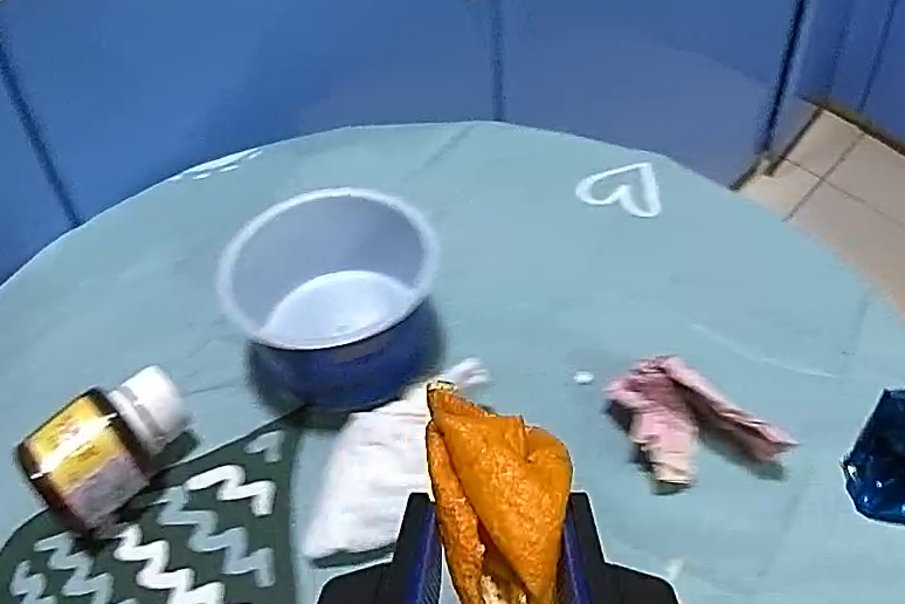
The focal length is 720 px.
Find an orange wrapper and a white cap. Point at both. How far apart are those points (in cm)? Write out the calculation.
Orange wrapper: at (497, 472), depth ≈ 11.3 cm
White cap: at (146, 397), depth ≈ 25.3 cm
Offset in the image plane ≈ 13.4 cm
Depth offset = 25.3 - 11.3 = 14.0 cm
Straight-line distance = √(offset in the image plane² + depth offset²) = √(13.4² + 14.0²) = 19.4 cm
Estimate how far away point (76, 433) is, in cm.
23.1
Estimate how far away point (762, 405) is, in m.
0.288
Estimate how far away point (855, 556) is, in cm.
24.4
